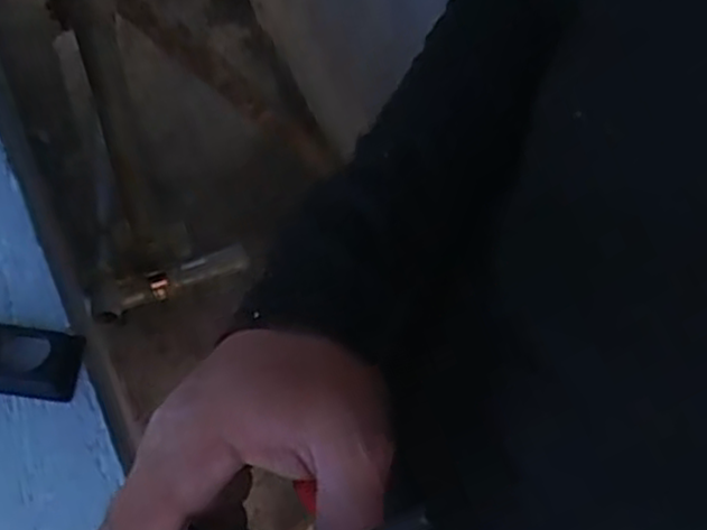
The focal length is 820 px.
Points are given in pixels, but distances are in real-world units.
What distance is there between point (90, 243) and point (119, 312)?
0.136m

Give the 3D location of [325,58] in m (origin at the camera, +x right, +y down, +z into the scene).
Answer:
(-0.051, -0.354, 1.472)

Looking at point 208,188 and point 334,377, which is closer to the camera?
point 334,377

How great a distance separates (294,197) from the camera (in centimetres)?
170.0

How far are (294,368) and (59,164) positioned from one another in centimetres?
150.8

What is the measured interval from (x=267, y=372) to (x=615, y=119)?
0.476 ft

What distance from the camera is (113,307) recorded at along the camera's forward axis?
1.390m

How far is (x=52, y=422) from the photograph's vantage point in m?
0.477

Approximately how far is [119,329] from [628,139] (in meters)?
1.192

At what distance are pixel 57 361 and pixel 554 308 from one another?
317 millimetres

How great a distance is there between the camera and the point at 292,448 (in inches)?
10.75

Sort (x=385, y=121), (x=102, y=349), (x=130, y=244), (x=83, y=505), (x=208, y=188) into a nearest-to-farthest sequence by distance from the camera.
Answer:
(x=385, y=121)
(x=83, y=505)
(x=102, y=349)
(x=130, y=244)
(x=208, y=188)

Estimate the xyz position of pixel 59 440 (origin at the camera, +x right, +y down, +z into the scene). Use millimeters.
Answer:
(-175, 104, 473)

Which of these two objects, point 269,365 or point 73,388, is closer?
point 269,365

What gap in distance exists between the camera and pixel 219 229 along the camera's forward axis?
5.247 ft

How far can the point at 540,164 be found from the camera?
0.302 meters

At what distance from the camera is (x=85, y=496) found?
46.0cm

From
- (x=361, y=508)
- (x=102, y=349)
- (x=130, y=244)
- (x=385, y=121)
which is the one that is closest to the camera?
(x=361, y=508)

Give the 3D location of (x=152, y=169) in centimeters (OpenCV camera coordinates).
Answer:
(-43.4, -20.3, 178.0)

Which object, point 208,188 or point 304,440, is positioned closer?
point 304,440

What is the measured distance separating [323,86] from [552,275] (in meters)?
1.238

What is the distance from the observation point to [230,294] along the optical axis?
1.488m

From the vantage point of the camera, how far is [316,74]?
1489 mm
